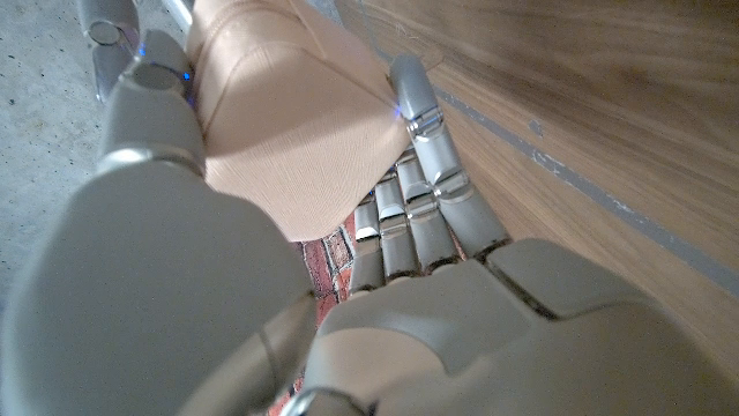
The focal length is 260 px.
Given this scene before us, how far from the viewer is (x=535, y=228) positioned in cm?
34.6

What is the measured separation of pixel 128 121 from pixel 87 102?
83.6 centimetres

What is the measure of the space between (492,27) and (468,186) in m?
0.204

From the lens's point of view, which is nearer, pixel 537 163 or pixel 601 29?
pixel 601 29

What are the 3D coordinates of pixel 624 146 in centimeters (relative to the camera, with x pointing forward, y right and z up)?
(17.7, 17.9, 4.4)

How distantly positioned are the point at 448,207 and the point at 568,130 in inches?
7.29

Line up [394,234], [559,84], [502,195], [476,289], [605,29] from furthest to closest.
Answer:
[502,195], [559,84], [605,29], [394,234], [476,289]

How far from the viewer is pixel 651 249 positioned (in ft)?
0.655

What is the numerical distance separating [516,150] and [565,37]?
0.131 metres

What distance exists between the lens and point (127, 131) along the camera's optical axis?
0.206 feet

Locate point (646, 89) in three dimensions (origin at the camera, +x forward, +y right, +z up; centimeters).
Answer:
(14.8, 16.2, 6.6)

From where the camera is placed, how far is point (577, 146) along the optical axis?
0.695 feet

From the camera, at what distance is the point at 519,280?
0.199ft

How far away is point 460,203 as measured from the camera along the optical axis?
0.098m

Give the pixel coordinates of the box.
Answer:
(283,127)

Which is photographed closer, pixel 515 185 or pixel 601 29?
pixel 601 29

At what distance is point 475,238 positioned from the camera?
0.088 m

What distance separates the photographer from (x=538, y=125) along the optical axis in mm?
239
